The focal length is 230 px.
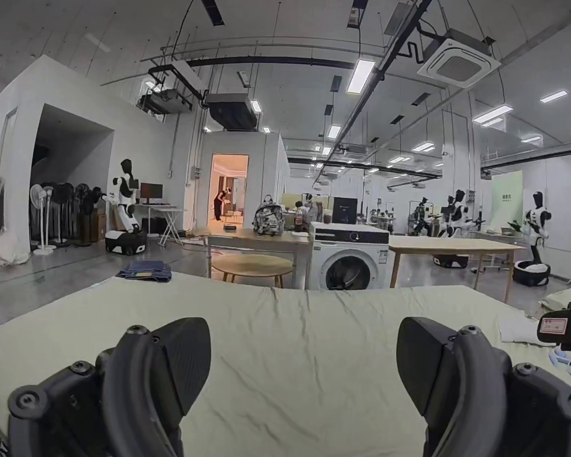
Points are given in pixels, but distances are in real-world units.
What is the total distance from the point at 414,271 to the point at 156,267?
4085 millimetres

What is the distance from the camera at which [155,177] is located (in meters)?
5.558

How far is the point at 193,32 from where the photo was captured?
4.202 metres

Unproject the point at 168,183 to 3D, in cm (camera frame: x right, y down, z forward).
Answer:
(-330.2, -120.8, 586.2)

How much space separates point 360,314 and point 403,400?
0.475 m

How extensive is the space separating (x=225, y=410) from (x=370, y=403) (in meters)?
0.319

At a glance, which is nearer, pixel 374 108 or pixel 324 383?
pixel 324 383

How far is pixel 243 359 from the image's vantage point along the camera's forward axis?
568 mm

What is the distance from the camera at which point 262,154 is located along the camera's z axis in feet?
21.373

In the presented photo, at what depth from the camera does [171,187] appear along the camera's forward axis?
5874 millimetres

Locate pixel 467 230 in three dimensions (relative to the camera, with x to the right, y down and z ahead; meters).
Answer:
(3.616, 0.089, 3.648)

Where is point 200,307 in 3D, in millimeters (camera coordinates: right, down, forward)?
(-335, 313, 839)

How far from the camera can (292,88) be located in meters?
7.219

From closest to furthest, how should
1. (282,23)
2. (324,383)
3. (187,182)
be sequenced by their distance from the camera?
(324,383)
(282,23)
(187,182)

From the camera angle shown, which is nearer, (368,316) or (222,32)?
(368,316)

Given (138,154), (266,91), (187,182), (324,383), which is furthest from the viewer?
(266,91)

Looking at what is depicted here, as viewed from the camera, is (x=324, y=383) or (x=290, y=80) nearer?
(x=324, y=383)

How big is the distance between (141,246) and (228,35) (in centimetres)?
539.9

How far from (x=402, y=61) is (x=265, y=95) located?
513.2cm

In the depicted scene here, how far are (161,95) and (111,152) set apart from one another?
191.3cm

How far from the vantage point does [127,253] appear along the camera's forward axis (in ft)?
10.478

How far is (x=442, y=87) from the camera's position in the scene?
207.28 inches

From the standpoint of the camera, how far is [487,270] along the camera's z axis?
3.410 meters
